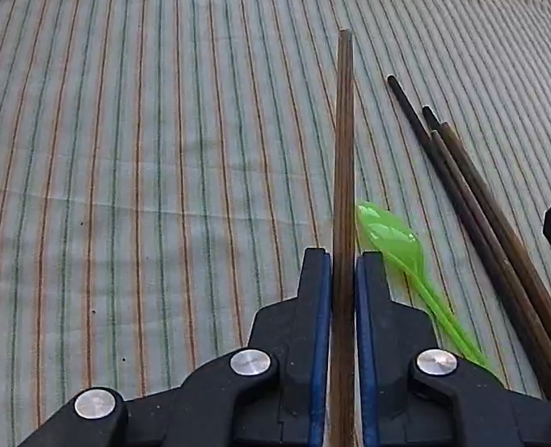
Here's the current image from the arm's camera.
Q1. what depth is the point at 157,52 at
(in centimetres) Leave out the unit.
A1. 23

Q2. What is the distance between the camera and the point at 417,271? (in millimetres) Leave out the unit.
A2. 209

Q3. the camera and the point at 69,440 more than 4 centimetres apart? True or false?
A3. True.

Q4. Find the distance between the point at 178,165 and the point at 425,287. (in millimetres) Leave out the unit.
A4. 117

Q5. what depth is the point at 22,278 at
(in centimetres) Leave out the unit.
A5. 17

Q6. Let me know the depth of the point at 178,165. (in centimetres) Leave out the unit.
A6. 21

